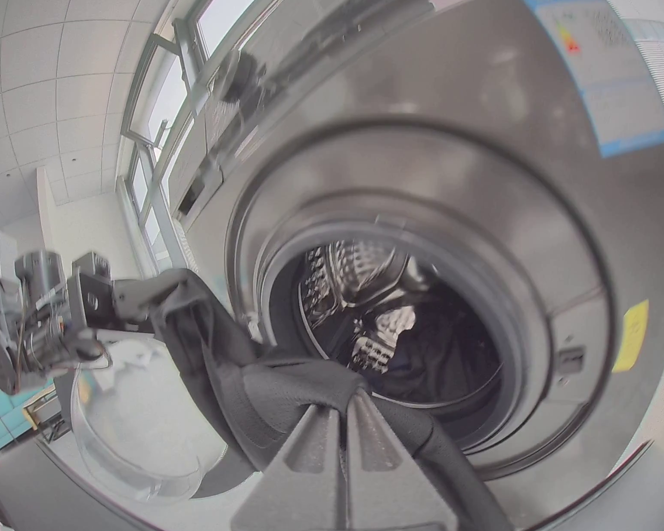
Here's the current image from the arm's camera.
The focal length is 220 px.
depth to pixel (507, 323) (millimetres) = 130
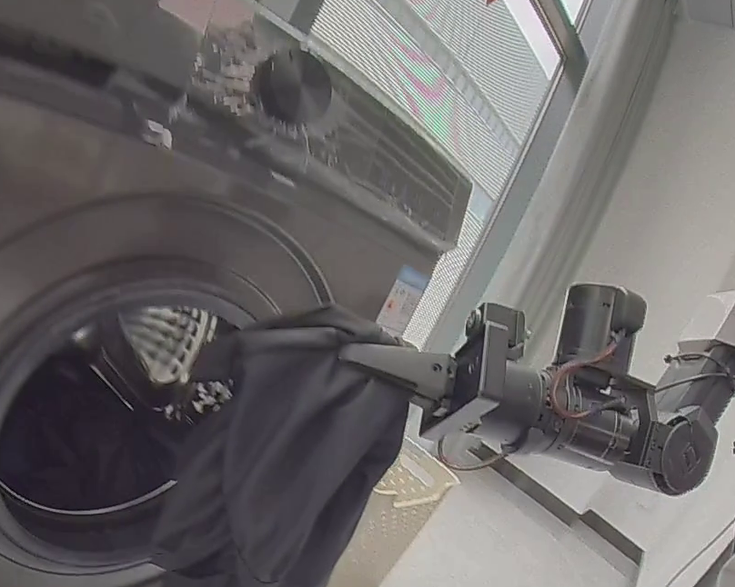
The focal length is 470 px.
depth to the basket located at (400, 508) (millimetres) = 879
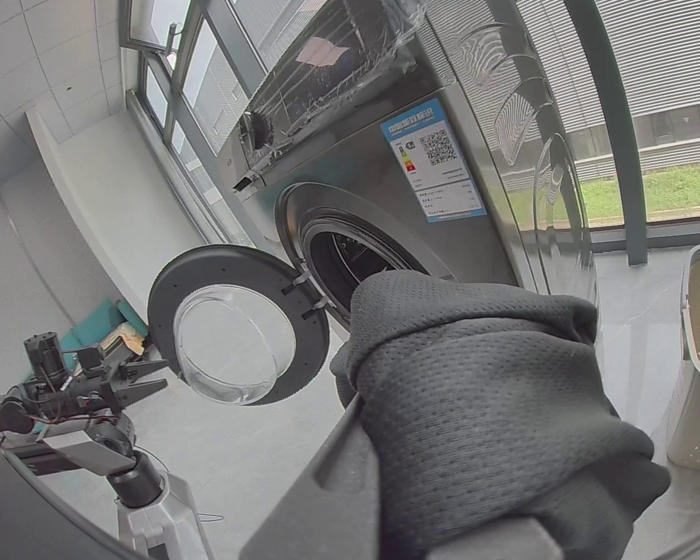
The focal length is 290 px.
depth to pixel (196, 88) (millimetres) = 2012
